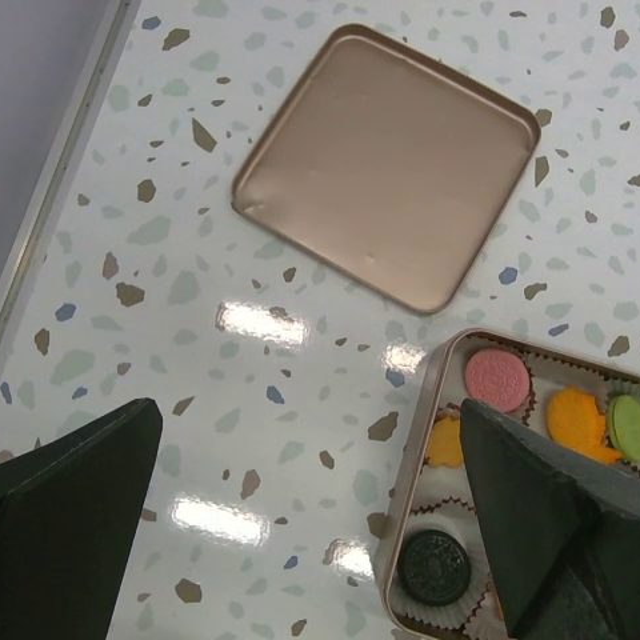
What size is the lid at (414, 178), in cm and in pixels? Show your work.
Real size ~ 19.0 cm
Endpoints: (282, 105), (494, 223)
Apparent size = sqrt((494 - 282)**2 + (223 - 105)**2) = 243 px
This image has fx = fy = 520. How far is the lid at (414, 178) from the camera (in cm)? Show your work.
Distance = focal length * real size / apparent size = 520 * 19.0 / 243 = 40.7 cm
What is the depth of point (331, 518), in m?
0.355
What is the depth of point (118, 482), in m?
0.119
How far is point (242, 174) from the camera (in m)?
0.398
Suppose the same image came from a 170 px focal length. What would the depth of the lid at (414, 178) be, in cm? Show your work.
Distance = focal length * real size / apparent size = 170 * 19.0 / 243 = 13.3 cm
